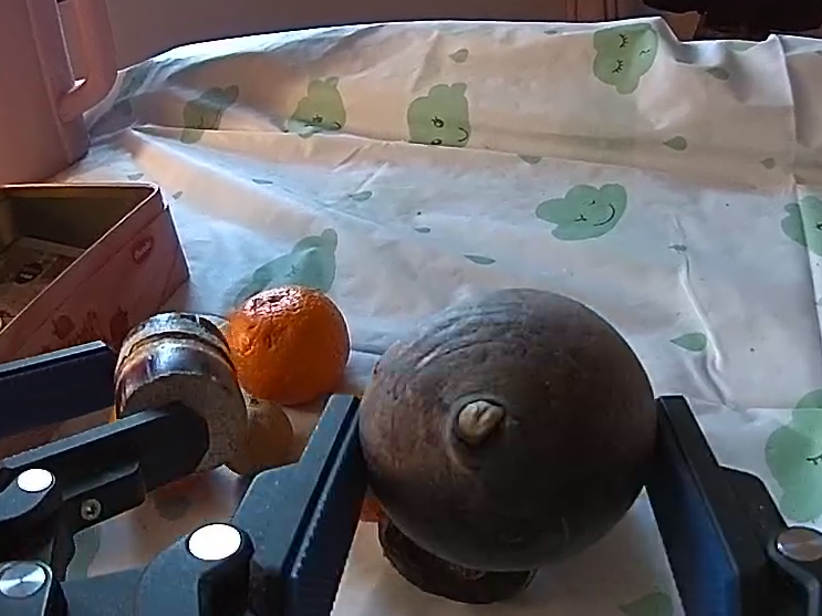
1. What is the distance between the camera and the brown round fruit at pixel (x=509, y=423)? A rough figure will do.
0.09 m
2. Estimate the brown round fruit at pixel (x=509, y=423)'s real width, not how big it looks in the image. A rough figure will do.
0.05 m
